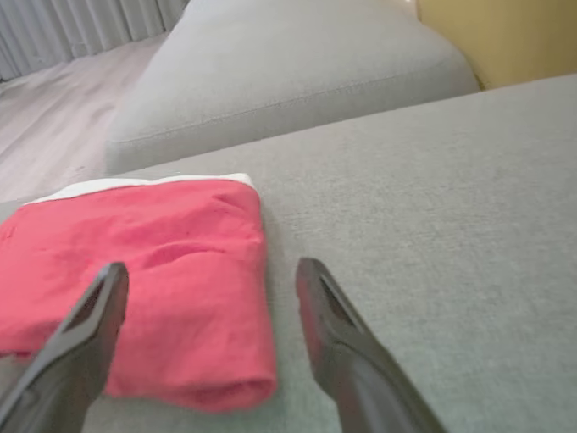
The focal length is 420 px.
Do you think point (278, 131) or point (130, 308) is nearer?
point (130, 308)

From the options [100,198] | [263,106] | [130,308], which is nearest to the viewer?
[130,308]

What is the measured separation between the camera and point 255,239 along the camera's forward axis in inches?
8.23

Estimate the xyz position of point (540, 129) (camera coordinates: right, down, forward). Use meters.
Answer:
(0.170, -0.059, 0.323)

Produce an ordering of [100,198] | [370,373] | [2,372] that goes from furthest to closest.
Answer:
[100,198] → [2,372] → [370,373]

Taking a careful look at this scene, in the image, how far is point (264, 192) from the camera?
30.5cm

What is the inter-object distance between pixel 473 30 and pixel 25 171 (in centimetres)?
158.0

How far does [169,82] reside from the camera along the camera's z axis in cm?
69.8

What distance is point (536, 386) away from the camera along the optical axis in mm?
169

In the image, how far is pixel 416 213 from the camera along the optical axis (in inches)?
10.20

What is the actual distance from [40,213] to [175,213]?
98 millimetres

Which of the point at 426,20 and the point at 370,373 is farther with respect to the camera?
the point at 426,20

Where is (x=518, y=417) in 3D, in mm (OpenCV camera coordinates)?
(81, 72, 161)

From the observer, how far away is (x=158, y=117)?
0.620m

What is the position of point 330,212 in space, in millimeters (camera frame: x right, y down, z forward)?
(25, -2, 271)

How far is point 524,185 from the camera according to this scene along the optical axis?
0.268 meters

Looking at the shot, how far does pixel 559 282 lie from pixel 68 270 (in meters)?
0.229

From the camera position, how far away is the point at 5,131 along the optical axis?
2.112 metres

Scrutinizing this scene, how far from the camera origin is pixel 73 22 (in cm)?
340.2

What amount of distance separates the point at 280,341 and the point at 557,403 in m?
0.104

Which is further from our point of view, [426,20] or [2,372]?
[426,20]

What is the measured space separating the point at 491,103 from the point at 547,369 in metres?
0.260

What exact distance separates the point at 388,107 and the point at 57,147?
1.580m
